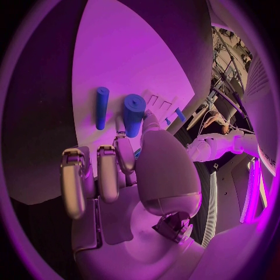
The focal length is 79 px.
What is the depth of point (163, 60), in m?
0.10
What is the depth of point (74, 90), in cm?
6.1
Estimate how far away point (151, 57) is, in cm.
8.5
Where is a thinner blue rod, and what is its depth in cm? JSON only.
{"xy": [102, 107], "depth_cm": 8.3}
